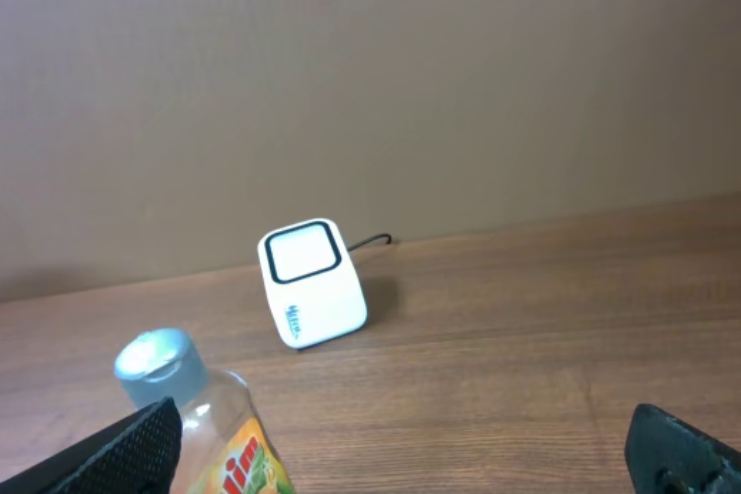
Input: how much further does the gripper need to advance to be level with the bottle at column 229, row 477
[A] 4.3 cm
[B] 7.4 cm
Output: [B]
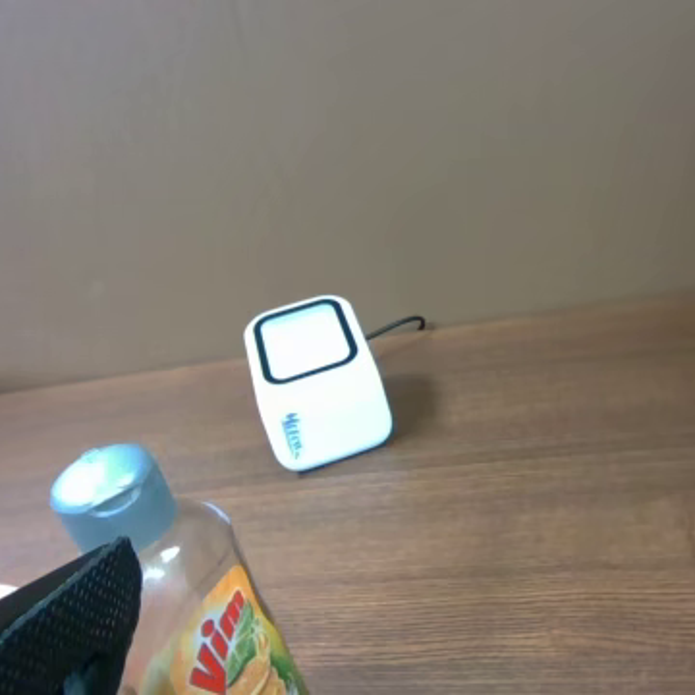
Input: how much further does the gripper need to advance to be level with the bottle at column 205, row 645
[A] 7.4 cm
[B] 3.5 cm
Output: [A]
